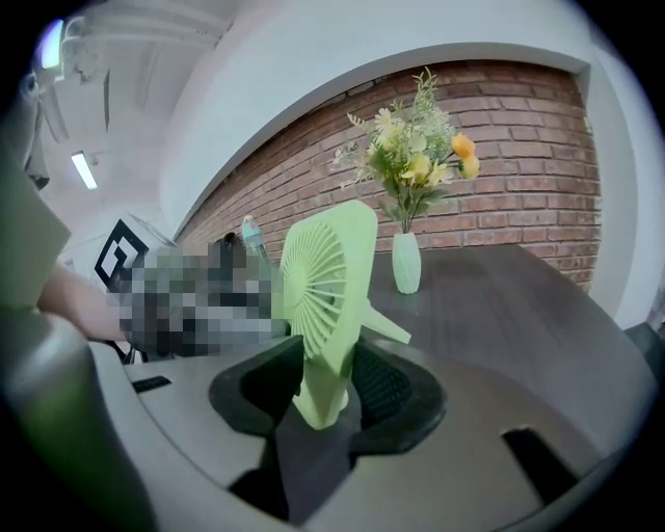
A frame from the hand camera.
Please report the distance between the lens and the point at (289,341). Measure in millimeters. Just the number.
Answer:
92
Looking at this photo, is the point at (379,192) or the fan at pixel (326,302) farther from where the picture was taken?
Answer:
point at (379,192)
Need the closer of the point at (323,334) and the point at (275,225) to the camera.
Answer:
point at (323,334)
